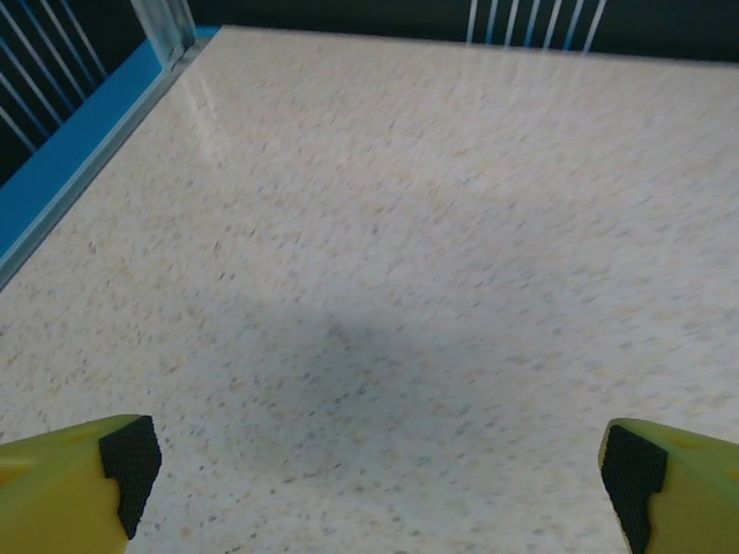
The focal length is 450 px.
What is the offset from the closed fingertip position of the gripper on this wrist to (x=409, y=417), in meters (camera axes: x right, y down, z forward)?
(0.019, 0.036, 0.131)

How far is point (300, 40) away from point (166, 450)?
1.285ft

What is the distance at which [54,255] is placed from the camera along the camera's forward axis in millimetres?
295

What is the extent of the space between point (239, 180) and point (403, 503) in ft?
0.791

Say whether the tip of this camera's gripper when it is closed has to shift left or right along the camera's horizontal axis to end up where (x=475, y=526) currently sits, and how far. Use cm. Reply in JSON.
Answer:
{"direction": "right", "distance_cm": 4.5}

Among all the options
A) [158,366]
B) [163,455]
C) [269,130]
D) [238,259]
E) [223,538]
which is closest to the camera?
[223,538]

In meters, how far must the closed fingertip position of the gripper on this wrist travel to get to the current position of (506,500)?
0.140

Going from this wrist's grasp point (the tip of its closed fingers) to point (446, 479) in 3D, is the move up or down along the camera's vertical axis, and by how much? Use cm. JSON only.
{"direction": "down", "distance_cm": 6.0}

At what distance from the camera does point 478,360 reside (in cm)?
24.0

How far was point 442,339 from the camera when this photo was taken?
0.248 metres

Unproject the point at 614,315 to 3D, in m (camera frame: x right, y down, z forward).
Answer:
(0.139, 0.022, 0.252)

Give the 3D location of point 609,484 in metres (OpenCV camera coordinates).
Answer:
(0.049, 0.043, 0.091)

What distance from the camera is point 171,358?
0.816 feet

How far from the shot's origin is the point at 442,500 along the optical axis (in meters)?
0.202

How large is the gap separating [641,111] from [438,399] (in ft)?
0.982

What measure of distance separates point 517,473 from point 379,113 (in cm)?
28.4

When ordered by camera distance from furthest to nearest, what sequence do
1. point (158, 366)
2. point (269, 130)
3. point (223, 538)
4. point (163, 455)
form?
point (269, 130) → point (158, 366) → point (163, 455) → point (223, 538)

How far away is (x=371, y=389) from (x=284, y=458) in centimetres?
5.4

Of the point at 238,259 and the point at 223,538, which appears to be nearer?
the point at 223,538

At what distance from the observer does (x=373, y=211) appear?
1.002 ft

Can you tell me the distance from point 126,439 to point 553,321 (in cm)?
22.5

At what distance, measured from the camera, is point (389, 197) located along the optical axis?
31.2 cm

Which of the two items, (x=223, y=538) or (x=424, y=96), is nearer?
(x=223, y=538)

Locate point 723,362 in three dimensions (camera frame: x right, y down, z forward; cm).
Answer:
(18.6, 4.5, 23.3)

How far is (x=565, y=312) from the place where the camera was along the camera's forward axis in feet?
0.836

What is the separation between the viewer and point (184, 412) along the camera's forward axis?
230mm

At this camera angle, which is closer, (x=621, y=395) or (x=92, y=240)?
(x=621, y=395)
